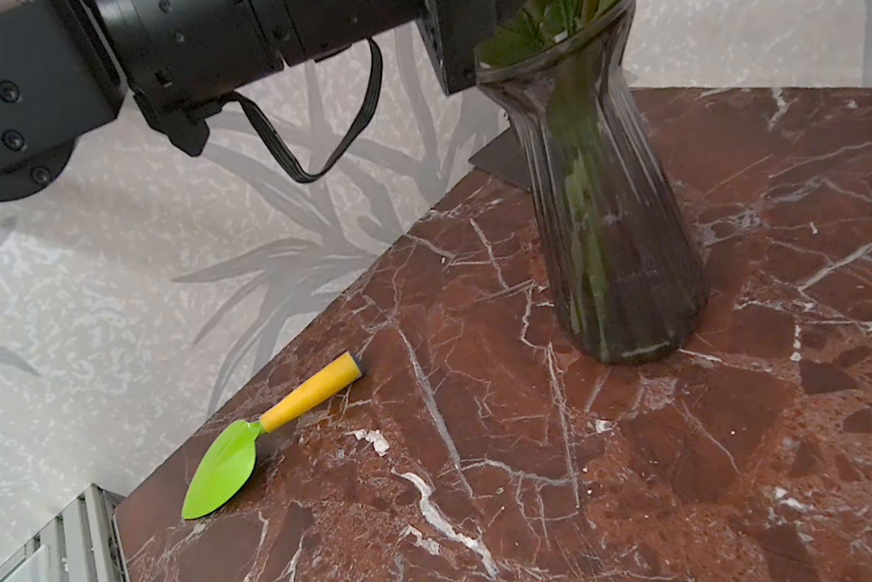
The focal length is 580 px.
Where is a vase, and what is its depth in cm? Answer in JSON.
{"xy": [622, 258], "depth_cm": 35.2}
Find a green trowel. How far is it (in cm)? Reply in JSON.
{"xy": [229, 461], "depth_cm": 52.8}
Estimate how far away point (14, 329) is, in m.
0.57
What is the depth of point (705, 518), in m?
0.32
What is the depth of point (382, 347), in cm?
56.3
